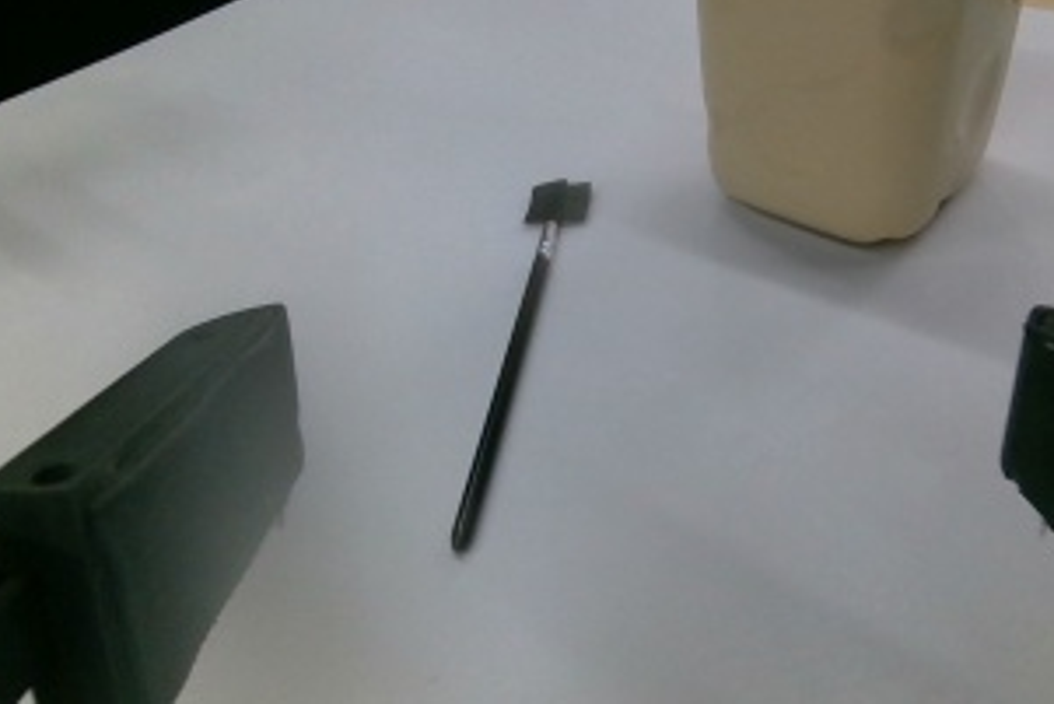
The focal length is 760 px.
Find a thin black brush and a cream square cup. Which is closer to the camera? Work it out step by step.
Thin black brush: at (512, 362), depth ≈ 24.5 cm
Cream square cup: at (859, 47), depth ≈ 20.8 cm
Compare the depths: 20.8 < 24.5
Closer: cream square cup
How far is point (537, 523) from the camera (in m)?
0.203
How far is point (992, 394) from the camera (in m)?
0.210
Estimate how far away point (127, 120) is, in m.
0.437
